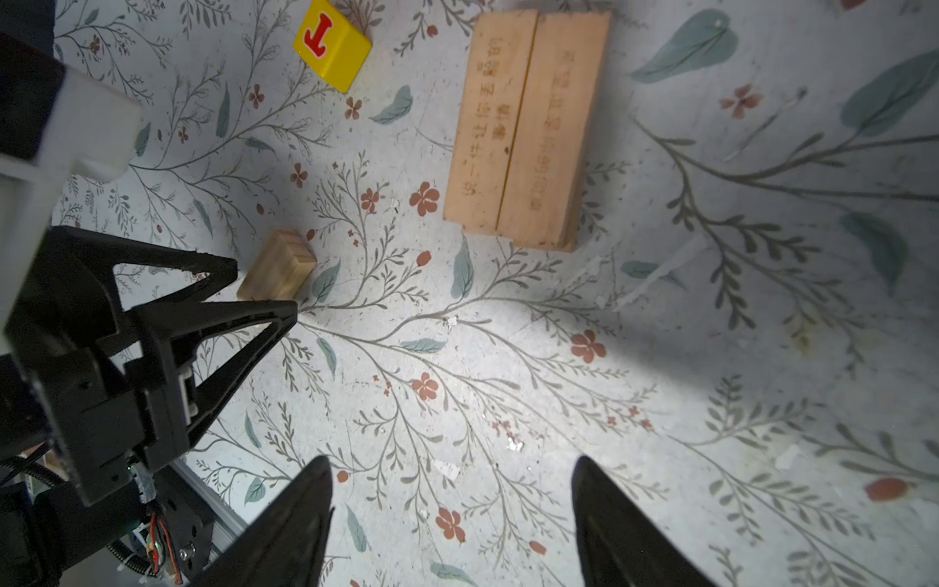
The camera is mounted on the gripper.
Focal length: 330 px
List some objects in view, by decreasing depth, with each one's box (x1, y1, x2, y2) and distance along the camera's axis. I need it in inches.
small wooden block: [237, 228, 317, 301], 7.9 in
yellow cube: [294, 0, 371, 93], 6.6 in
small wooden block: [444, 10, 538, 234], 4.9 in
small wooden block: [496, 13, 611, 250], 4.8 in
wooden box: [444, 10, 611, 250], 4.7 in

